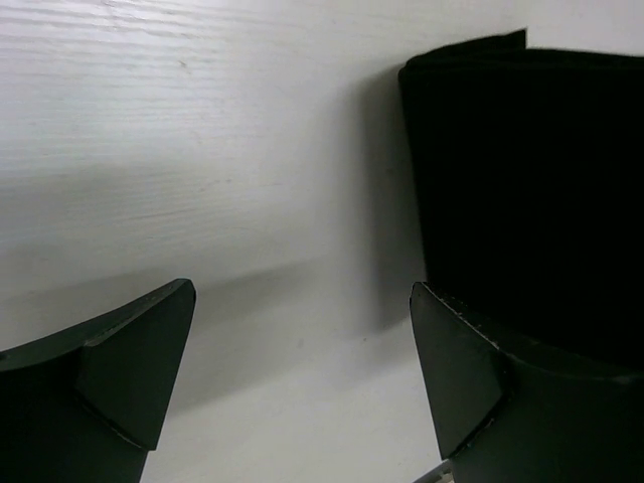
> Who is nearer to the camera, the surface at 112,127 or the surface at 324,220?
the surface at 112,127
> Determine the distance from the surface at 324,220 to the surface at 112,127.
approximately 11.6 centimeters
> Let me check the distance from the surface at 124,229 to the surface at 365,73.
approximately 14.6 centimeters
